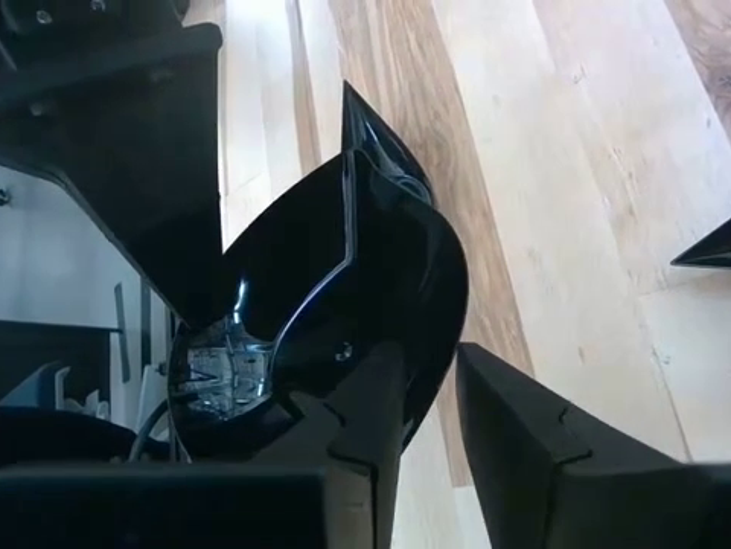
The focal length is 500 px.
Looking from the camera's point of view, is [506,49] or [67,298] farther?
[67,298]

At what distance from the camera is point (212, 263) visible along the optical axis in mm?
148

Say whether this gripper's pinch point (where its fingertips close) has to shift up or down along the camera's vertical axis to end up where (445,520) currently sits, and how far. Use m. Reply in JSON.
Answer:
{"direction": "down", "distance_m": 0.083}

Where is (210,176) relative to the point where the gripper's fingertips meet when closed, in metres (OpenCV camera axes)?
(-0.057, -0.047, 0.031)

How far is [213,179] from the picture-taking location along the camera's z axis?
141mm

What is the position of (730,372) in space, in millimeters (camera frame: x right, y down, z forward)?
(118, 32, 154)

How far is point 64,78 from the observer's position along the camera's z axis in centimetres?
10.6

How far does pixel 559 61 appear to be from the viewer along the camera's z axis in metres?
0.21

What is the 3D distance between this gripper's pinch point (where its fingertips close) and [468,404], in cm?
1.6

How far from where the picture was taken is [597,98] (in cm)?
19.6

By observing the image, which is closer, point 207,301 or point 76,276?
point 207,301

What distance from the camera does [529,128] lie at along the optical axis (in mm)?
213

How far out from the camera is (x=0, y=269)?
6.032ft

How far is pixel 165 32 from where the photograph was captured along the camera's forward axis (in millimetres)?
116

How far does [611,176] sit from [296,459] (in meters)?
0.18

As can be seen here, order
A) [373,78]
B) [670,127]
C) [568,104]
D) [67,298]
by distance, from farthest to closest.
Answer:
1. [67,298]
2. [373,78]
3. [568,104]
4. [670,127]

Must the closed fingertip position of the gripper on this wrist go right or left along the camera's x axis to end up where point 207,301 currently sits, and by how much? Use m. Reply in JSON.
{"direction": "left", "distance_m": 0.061}

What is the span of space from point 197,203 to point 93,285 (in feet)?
6.14

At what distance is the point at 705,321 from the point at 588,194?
6.2 centimetres

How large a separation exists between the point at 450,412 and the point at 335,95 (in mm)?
191

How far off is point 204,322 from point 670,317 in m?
0.16

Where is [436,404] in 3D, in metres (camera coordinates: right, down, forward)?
(0.032, 0.058, 0.218)

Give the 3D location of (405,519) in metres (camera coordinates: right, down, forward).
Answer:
(0.018, 0.108, 0.215)

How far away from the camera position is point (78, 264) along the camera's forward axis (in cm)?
183.3

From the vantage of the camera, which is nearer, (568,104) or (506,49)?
(568,104)

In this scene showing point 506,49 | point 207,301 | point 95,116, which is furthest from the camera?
point 506,49

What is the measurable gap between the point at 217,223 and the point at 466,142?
13.3 cm
